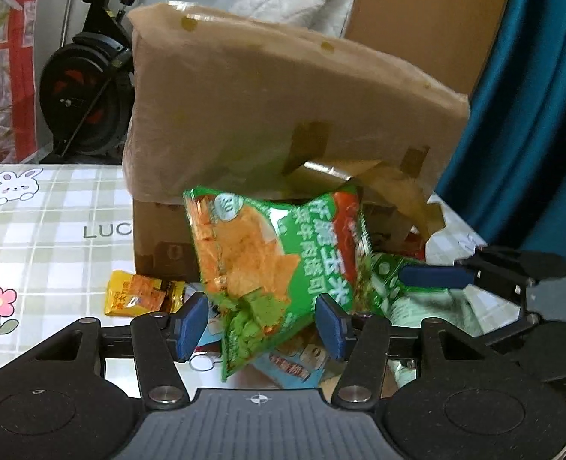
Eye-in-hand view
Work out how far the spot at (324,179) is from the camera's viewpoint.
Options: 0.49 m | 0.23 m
0.23 m
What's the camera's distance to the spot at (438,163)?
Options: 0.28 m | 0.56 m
0.28 m
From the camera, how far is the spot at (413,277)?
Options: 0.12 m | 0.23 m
0.23 m
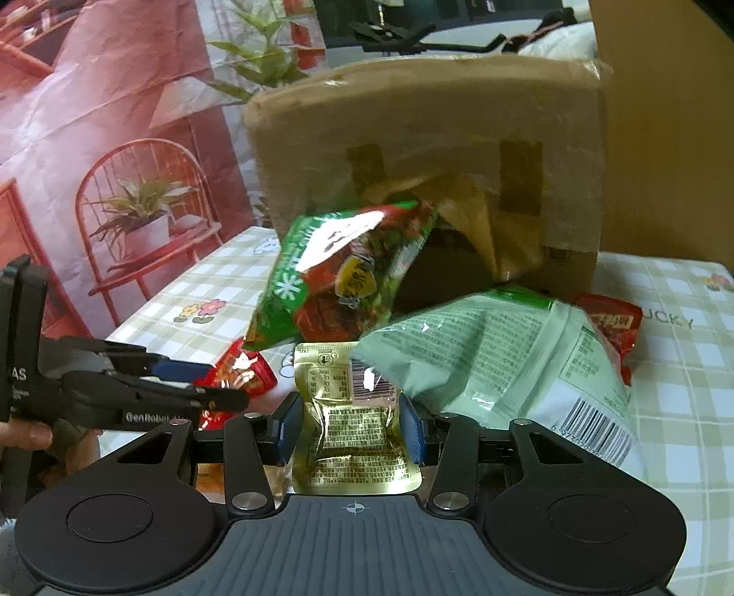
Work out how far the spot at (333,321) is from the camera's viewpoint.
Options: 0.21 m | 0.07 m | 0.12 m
0.21 m
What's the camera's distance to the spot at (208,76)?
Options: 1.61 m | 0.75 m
0.75 m
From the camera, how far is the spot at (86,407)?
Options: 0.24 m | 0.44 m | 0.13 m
0.13 m
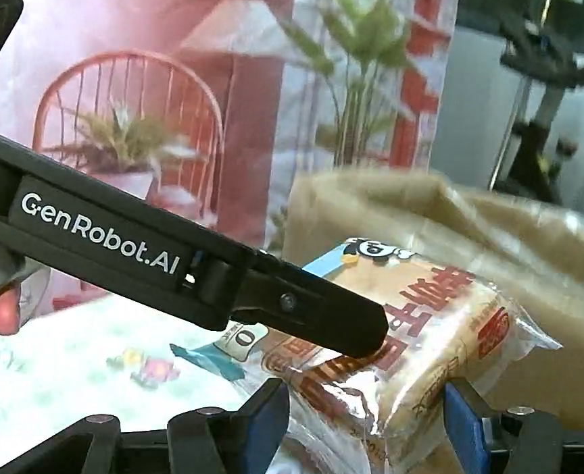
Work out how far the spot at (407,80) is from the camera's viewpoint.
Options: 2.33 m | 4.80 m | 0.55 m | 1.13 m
1.13 m
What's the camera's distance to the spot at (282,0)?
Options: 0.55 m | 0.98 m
0.98 m
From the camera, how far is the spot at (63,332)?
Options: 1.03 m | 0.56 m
0.56 m
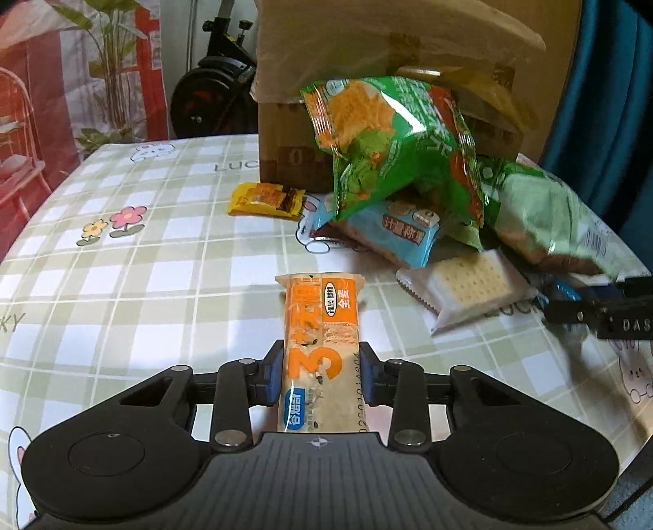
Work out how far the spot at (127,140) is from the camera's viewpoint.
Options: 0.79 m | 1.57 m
0.79 m
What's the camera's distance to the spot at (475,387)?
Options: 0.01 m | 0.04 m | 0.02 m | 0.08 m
0.08 m
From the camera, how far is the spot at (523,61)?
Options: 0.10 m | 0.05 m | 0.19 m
0.19 m
